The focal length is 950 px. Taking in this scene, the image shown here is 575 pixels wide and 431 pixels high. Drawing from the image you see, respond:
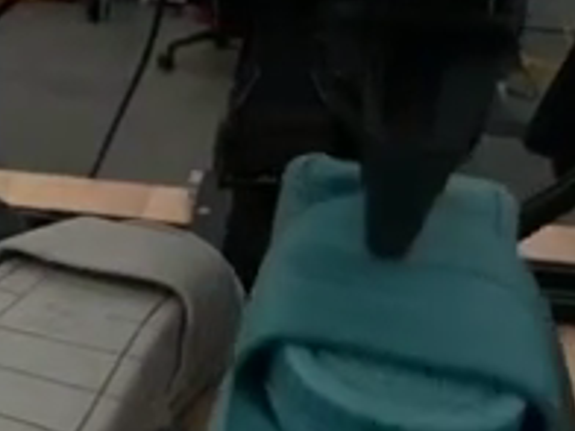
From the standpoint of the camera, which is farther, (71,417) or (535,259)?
(535,259)

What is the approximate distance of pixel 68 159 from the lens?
320.2cm

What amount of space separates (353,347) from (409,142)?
7.0 centimetres

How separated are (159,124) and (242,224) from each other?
292.0 centimetres

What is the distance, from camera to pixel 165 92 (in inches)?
153.69

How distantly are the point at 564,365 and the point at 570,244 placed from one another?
0.727 feet

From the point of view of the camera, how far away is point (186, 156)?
3340 mm

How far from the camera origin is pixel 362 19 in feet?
1.034

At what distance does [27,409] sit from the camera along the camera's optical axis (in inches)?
12.00

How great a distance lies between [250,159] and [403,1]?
41.9cm

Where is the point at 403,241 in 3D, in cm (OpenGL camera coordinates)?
(3.6, -0.9, -31.2)

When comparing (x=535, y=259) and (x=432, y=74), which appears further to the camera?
(x=535, y=259)

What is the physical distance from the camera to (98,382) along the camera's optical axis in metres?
0.325

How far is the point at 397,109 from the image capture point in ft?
1.027

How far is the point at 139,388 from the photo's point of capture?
0.338 m

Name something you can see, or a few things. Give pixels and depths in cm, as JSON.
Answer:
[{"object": "teal slide", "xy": [379, 379], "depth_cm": 27.7}]

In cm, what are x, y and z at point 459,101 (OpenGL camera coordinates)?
(5.3, 3.5, -31.4)
